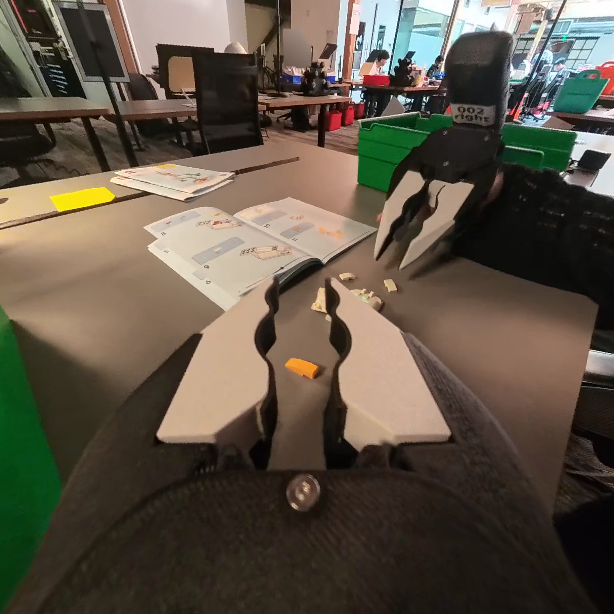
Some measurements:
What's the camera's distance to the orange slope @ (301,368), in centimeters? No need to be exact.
Depth: 20 cm.
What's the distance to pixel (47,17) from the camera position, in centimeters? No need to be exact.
It's about 387 cm away.
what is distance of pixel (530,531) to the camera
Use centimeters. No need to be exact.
Somewhere near 5 cm.
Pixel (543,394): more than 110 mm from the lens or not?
Yes.
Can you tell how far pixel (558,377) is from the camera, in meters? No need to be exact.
Looks like 0.21 m.
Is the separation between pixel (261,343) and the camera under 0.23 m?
Yes.
